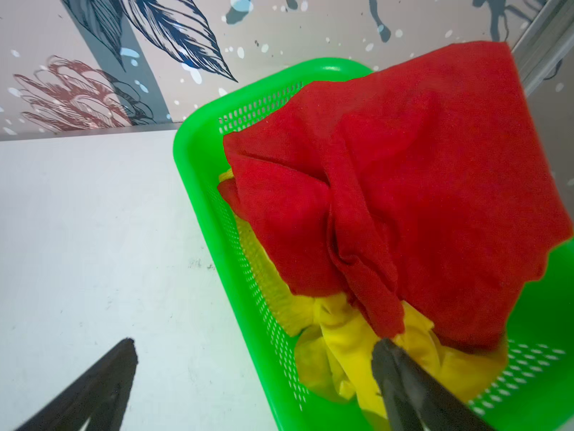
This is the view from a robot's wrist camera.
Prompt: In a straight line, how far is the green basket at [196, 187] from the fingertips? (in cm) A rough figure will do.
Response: about 19 cm

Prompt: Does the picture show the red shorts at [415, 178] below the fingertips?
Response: no

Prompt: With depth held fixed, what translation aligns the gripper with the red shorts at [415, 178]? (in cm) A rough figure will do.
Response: right 14 cm; up 2 cm

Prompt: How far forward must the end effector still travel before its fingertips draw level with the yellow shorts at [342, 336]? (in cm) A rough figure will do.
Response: about 6 cm

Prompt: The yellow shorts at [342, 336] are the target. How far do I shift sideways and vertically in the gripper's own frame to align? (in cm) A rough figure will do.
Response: right 7 cm; down 7 cm

